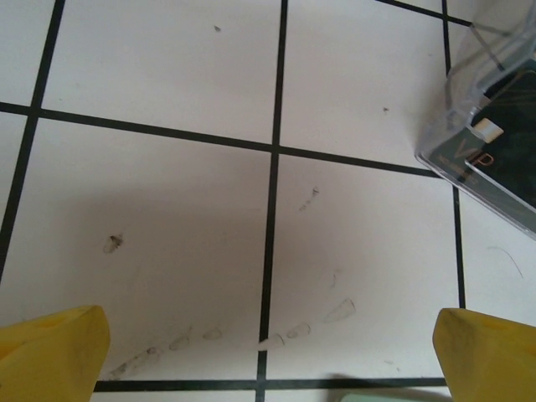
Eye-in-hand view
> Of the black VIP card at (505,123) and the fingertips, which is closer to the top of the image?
the black VIP card at (505,123)
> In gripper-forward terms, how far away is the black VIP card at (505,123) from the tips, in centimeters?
8.0 cm
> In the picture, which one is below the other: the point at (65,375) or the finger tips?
the point at (65,375)
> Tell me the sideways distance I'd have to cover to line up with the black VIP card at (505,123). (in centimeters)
10.6 cm right
